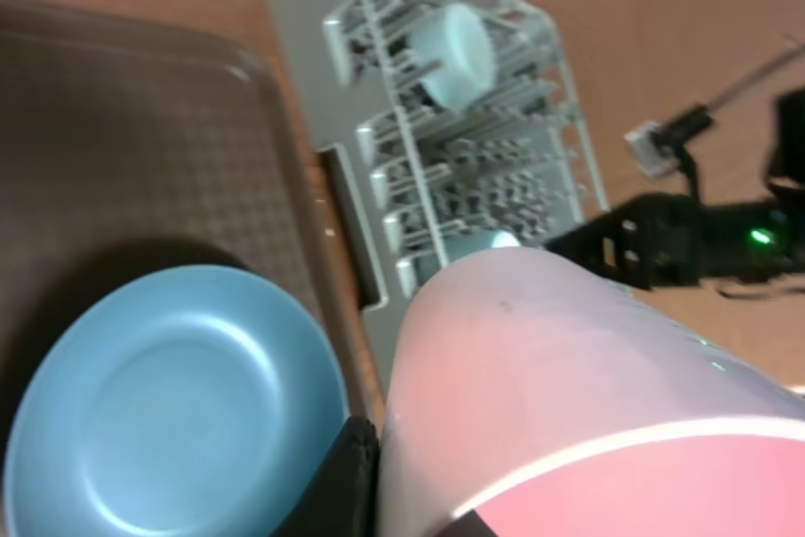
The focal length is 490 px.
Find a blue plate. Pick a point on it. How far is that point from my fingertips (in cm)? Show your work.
Where the fingertips would meet: pixel (371, 440), depth ≈ 9.5 cm
Blue plate: pixel (182, 410), depth ≈ 31.1 cm
Ahead = object depth − fingertip depth = 31.1 − 9.5 = 21.6 cm
Right of the fingertips ≈ -12.4 cm
Down from the fingertips ≈ 5.8 cm
Distance = √(ahead² + right² + down²) = √(21.6² + (-12.4)² + 5.8²) = 25.6 cm
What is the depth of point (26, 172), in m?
0.28
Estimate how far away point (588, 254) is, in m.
0.35
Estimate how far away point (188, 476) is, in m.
0.31
